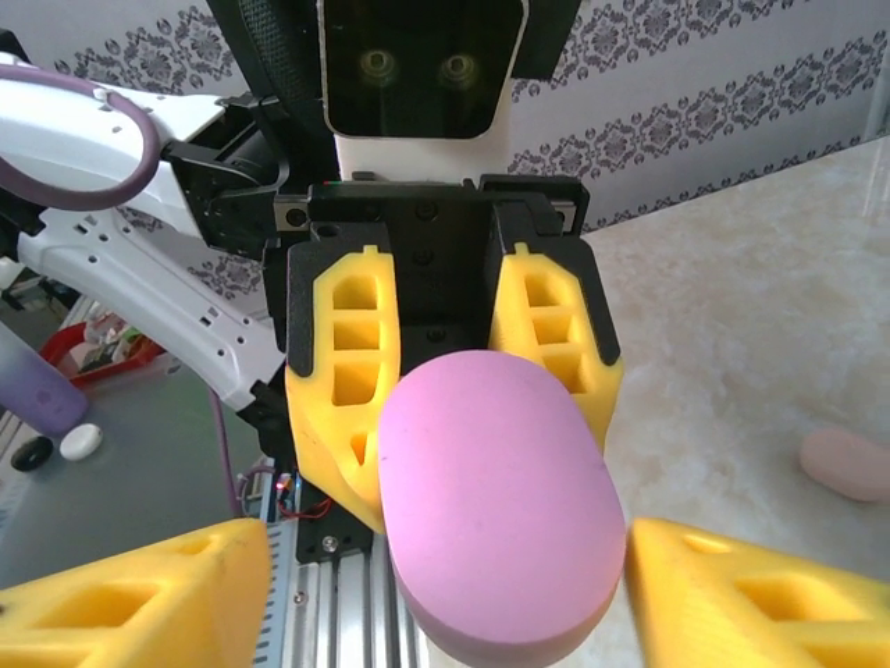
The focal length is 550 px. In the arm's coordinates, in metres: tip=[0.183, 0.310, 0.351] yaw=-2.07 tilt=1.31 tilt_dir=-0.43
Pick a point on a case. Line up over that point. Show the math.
Case: pixel (501, 515)
Spot straight below the gripper: (448, 546)
Gap right in the image ≈ 0.012 m
Gap up in the image ≈ 0.000 m
Image right, in the arm's axes = (cos(yaw), sin(yaw)) = (cos(-2.07), sin(-2.07)) = (-0.479, -0.878)
Image up, in the arm's axes = (-sin(yaw), cos(yaw)) = (0.878, -0.479)
Move = gap right · image right + gap up · image up = 0.012 · (-0.479, -0.878) + 0.000 · (0.878, -0.479) = (-0.006, -0.011) m
Target = tip + move = (0.183, 0.310) + (-0.006, -0.011) = (0.177, 0.299) m
Length of the move = √((-0.006)² + (-0.011)²) = 0.013 m
Already lined up (within 0.02 m)? 0.013 < 0.02, so yes
